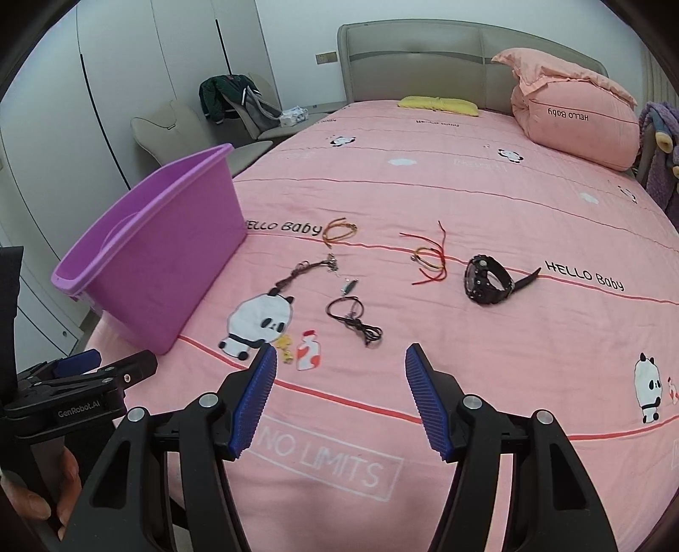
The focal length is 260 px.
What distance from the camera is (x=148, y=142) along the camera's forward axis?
796 mm

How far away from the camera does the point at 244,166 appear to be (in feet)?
3.121

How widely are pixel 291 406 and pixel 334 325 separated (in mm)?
111

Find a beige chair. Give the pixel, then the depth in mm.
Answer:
(178, 128), 944 mm

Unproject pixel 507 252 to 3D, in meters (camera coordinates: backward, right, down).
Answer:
(-0.358, 0.268, -0.060)

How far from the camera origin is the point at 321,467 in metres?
0.204

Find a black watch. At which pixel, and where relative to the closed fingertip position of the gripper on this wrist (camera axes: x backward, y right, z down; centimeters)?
(487, 280), offset (-15.8, 18.0, -4.7)

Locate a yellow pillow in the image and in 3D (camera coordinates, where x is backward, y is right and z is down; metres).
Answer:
(436,105), at (-1.126, 0.535, -1.036)

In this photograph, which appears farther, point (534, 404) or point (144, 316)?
point (144, 316)

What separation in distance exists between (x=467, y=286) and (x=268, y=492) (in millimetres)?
339

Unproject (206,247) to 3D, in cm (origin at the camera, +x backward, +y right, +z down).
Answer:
(-37.5, -21.8, -6.8)

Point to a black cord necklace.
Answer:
(354,319)

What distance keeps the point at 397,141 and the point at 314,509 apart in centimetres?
95.8

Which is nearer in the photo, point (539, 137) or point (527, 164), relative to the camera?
point (527, 164)

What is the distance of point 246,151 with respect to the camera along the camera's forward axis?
1080 millimetres

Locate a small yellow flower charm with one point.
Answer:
[284,344]

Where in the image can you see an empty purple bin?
[157,255]

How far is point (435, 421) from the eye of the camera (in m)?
0.075

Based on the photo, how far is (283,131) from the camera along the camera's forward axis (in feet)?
4.067

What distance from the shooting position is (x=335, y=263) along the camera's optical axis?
39.2cm

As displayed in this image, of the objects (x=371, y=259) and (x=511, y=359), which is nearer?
(x=511, y=359)

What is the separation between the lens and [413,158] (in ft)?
2.151

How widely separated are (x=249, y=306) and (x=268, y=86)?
1752 mm
